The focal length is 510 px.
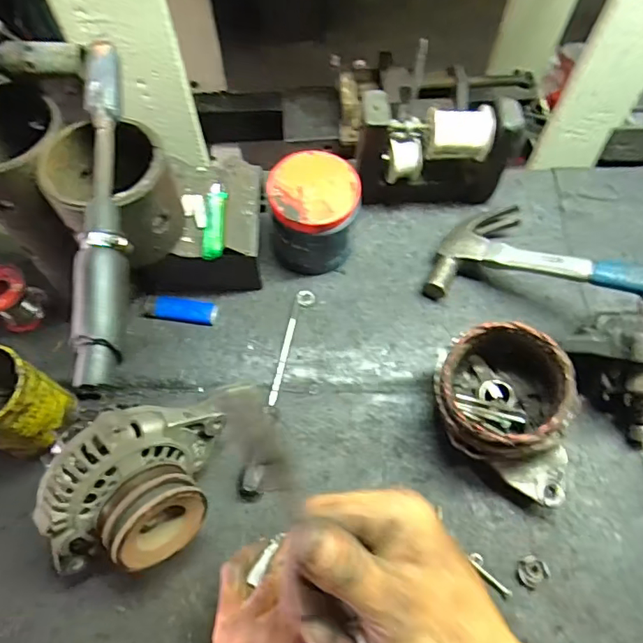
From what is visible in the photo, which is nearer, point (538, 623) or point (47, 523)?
point (47, 523)

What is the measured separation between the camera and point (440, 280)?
1.841 ft

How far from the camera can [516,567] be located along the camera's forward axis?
0.465 metres

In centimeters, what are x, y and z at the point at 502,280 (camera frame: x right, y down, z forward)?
(21.1, -4.8, 59.8)

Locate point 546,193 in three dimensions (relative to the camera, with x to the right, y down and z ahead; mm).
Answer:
(286, -163, 651)

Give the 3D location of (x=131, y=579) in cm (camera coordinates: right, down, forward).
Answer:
(-17.5, 23.7, 47.3)

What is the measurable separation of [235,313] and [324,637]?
380 mm

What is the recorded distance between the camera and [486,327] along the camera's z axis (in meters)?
0.449

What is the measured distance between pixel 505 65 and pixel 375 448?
0.906m

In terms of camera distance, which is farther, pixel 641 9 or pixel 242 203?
pixel 641 9

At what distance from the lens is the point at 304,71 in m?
2.521

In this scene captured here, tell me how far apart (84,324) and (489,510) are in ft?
1.291

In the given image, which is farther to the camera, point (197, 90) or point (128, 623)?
point (197, 90)

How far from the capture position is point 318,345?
557 mm

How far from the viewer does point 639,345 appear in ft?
1.474

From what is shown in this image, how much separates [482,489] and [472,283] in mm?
230

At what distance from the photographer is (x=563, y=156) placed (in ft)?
2.771

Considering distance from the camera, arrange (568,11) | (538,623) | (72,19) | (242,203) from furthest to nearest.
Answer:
1. (568,11)
2. (72,19)
3. (242,203)
4. (538,623)

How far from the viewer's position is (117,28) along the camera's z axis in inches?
24.39

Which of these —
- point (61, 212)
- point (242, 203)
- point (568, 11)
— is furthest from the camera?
point (568, 11)

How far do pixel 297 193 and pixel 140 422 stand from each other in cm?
26.1

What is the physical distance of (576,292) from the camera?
1.943ft

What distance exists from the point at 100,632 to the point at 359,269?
17.22 inches
